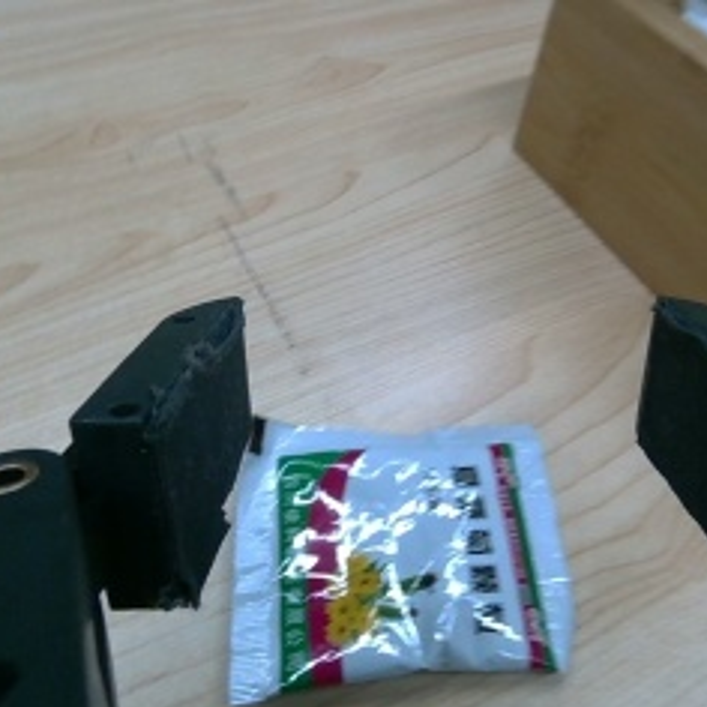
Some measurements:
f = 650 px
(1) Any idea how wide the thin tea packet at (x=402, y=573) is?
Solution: around 81 millimetres
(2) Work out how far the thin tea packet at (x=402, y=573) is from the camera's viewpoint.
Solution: around 155 millimetres
